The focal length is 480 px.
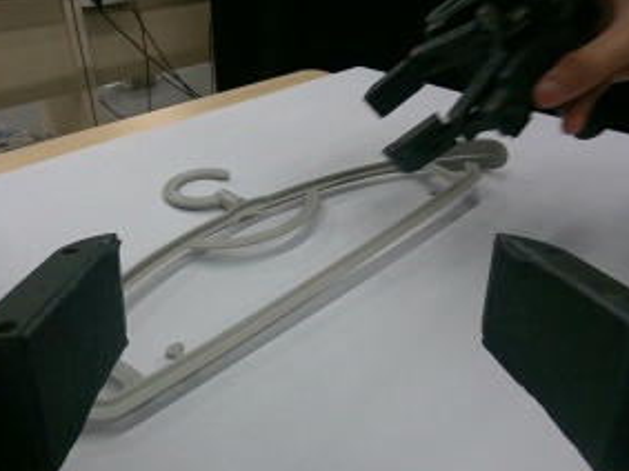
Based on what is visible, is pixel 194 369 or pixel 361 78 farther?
pixel 361 78

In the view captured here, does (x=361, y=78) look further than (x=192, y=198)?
Yes

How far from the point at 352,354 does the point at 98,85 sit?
1722 mm

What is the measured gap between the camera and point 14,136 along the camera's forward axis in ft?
6.590

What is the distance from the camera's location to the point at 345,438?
0.718 feet

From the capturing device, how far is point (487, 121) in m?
0.277

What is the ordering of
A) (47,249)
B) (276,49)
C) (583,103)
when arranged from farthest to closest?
(276,49) → (47,249) → (583,103)

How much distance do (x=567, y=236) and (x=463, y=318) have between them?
0.131 metres

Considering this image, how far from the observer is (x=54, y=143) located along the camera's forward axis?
49.8 cm

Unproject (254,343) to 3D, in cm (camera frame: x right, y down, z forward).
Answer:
(-3.3, 5.9, 26.2)

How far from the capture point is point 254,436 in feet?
0.709

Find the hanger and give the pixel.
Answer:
[296,294]

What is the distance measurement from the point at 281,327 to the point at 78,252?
19.5 centimetres

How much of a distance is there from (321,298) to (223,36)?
141.0 centimetres

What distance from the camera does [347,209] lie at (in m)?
0.378

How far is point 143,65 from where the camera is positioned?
68.48 inches

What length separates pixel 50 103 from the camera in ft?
6.306

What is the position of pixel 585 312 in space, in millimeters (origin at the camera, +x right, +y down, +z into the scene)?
(41, 12, 79)
